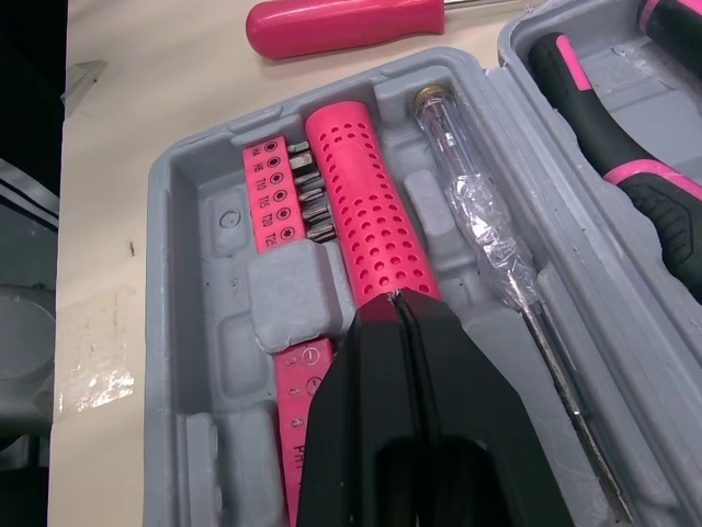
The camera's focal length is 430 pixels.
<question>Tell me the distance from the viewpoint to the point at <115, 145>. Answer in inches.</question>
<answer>About 8 inches from the camera.</answer>
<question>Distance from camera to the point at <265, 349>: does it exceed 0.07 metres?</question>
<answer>Yes.</answer>
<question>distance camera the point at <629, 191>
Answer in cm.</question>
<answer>Somewhere near 11 centimetres.</answer>
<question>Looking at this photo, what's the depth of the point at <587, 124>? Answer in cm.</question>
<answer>Its depth is about 13 centimetres.</answer>
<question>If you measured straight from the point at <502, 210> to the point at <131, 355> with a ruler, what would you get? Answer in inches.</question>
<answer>5 inches or so.</answer>
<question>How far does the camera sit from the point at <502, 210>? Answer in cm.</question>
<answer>12 centimetres, roughly.</answer>
